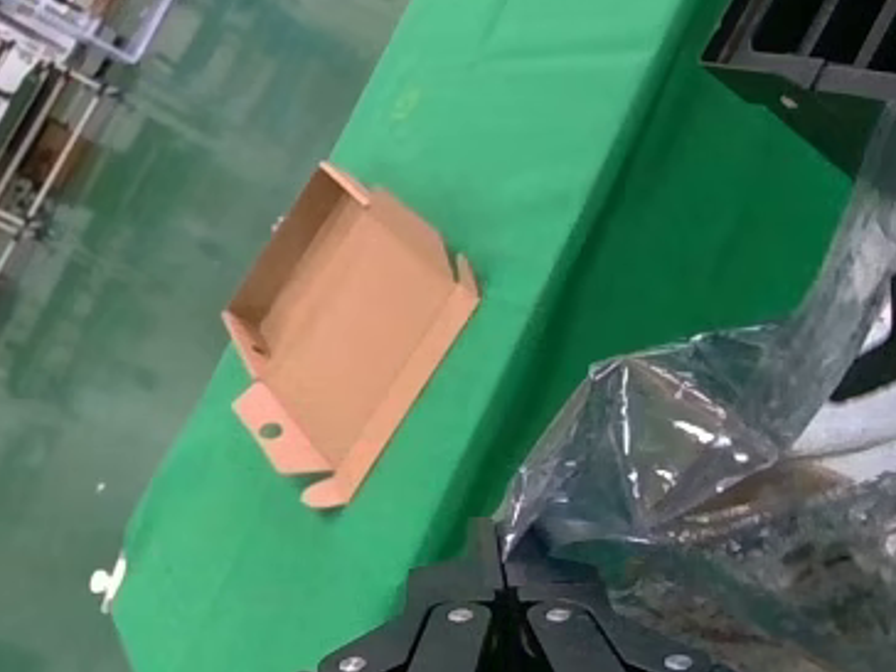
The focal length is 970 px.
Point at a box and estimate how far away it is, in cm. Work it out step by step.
Position in the image: (355, 301)
Edges: (261, 445), (413, 212)
Apparent size = sqrt((413 - 261)**2 + (445 - 212)**2) = 278 px
True size ~ 29.7 cm
Depth = focal length * true size / apparent size = 970 * 29.7 / 278 = 103.6 cm
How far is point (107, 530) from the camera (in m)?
3.589
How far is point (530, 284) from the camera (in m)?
0.874
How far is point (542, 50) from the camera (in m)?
1.050
